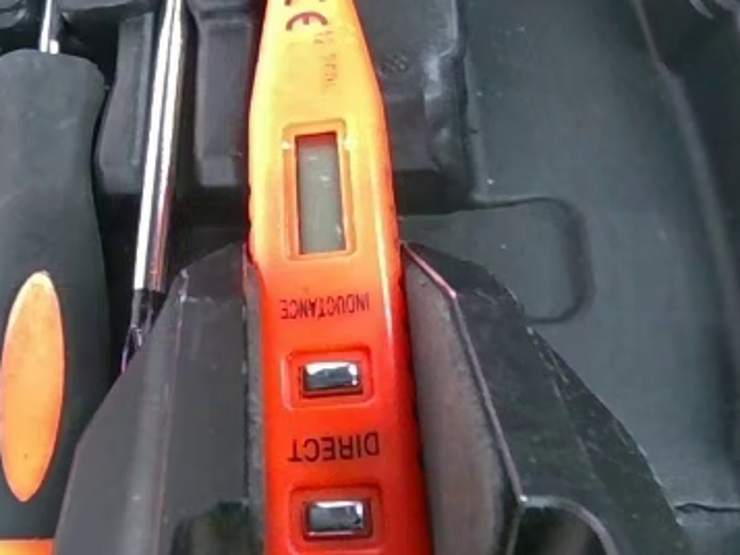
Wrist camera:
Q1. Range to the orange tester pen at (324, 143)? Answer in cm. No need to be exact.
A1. 10 cm or so.

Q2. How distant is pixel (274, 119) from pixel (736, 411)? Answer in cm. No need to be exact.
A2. Looks like 7 cm.

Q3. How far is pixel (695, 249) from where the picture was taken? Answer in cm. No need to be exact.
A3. Somewhere near 12 cm.

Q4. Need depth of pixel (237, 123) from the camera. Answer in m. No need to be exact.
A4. Approximately 0.12 m.

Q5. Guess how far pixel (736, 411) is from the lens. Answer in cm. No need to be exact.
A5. 12 cm, roughly.

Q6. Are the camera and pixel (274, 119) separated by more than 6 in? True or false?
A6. false

